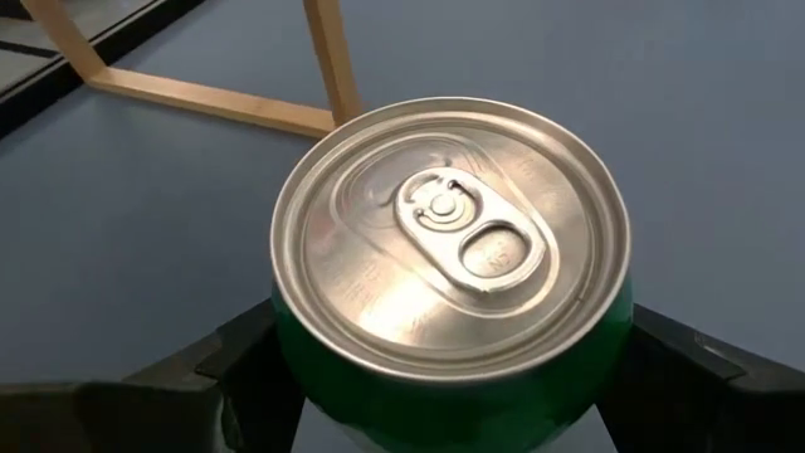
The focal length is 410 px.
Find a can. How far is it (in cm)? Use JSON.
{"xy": [450, 240], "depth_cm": 7.0}
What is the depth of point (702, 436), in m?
0.063
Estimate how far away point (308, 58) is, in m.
0.371
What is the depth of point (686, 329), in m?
0.075
